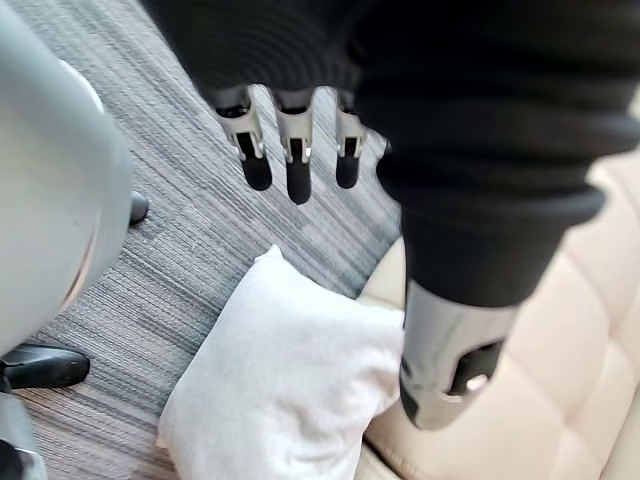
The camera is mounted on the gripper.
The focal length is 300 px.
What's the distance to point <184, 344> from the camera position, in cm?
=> 58.8 centimeters
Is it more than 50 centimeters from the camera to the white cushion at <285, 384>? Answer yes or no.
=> no
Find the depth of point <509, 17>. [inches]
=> 1.6 inches
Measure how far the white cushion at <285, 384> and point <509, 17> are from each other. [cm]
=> 41.9 centimeters
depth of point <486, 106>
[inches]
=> 1.9 inches
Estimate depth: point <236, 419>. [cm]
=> 39.9 centimeters
